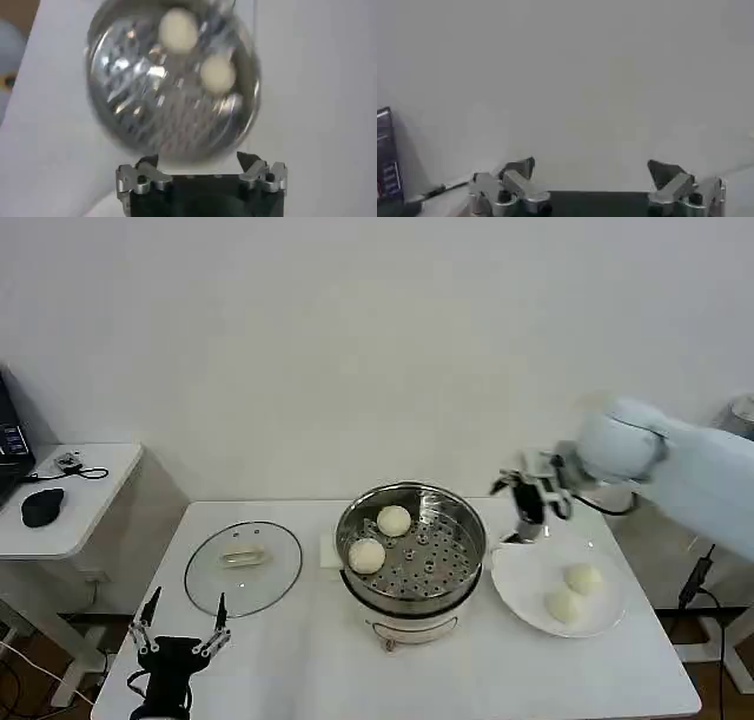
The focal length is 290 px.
Input: What's the camera depth reading for point <418, 8>? Roughly is fine.
Output: around 74 centimetres
Input: Say the depth of point <425, 169>. Roughly is fine.
Output: around 81 centimetres
Input: Along the optical axis, what's the offset from point <749, 161> to point <383, 77>? Roughly is fine.
Output: around 13 centimetres
Input: the depth at point <447, 65>? Roughly is fine.
Output: around 75 centimetres
